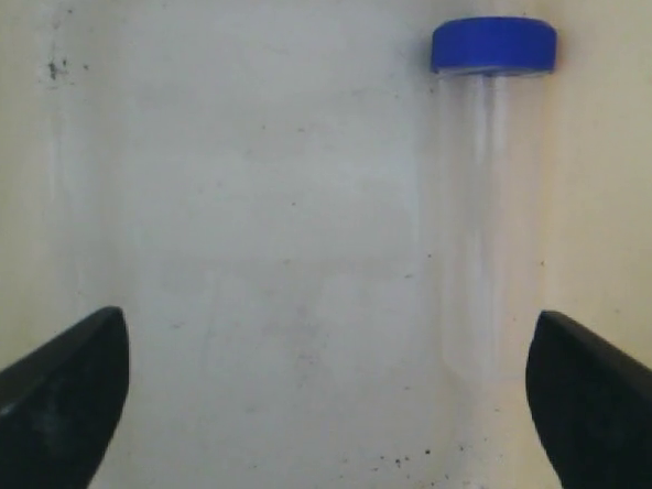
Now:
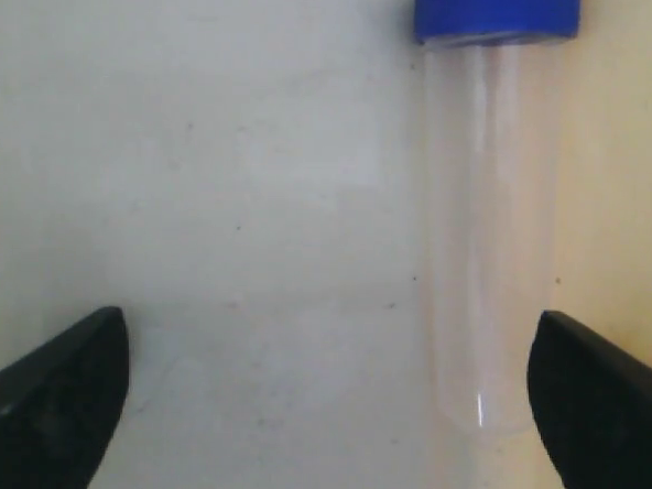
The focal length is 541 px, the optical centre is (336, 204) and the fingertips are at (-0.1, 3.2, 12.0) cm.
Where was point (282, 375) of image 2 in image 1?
[320, 321]
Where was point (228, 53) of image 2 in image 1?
[292, 76]
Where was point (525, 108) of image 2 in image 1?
[518, 125]
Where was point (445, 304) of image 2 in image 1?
[454, 277]
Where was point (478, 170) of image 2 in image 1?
[481, 174]
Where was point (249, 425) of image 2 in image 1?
[293, 359]
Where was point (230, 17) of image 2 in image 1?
[295, 50]
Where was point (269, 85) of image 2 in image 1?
[321, 100]
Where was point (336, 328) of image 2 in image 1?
[365, 289]
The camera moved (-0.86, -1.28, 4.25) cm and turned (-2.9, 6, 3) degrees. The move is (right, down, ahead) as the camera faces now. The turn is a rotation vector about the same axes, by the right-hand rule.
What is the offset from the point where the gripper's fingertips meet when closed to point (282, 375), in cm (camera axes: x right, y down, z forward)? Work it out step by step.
In image 1: (320, 321)
Lens distortion: small
Without the rotation = (320, 321) rotated by (2.9, -6, -3) degrees = (269, 296)
Disparity in y = 296 − 375 = -79 px
Pixels from centre = 296 − 204 = 92 px
Depth = (focal length × move down − pixels from centre × move ahead) / disparity = (541 × (-1.28) − 92 × 4.25) / (-79) = (-692.48 − 391) / (-79) = -1083.48 / (-79) = 13.7 cm
Right of the camera = (x − centre x) × depth / focal length = (282 − 336) × 13.7 / 541 = -1.4 cm
Down from the camera = (y − centre y) × depth / focal length = (375 − 204) × 13.7 / 541 = 4.3 cm
Offset = (right, down, depth) − fingertips = (-1.4, 4.3, 13.7) − (-0.1, 3.2, 12.0) = (-1.3, 1.1, 1.7) cm
If I closed now, would that point be between the fingertips? maybe
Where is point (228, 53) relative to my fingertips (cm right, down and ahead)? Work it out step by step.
In image 1: (292, 76)
Lens distortion: small
Without the rotation = (292, 76) rotated by (2.9, -6, -3) degrees = (226, 49)
Disparity in y = 49 − 53 = -4 px, too small to triangulate
Depth by eye ≈ 12.0 cm
Right of the camera = (x − centre x) × depth / focal length = (228 − 336) × 12.0 / 541 = -2.4 cm
Down from the camera = (y − centre y) × depth / focal length = (53 − 204) × 12.0 / 541 = -3.3 cm
Offset = (right, down, depth) − fingertips = (-2.4, -3.3, 12.0) − (-0.1, 3.2, 12.0) = (-2.3, -6.5, 0.0) cm
If I closed now, would that point be between the fingertips? no
